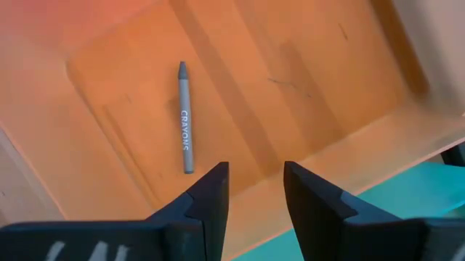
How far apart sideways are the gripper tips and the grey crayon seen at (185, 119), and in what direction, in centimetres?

5.2 centimetres left

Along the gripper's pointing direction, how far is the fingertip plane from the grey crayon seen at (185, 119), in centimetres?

8.1 centimetres

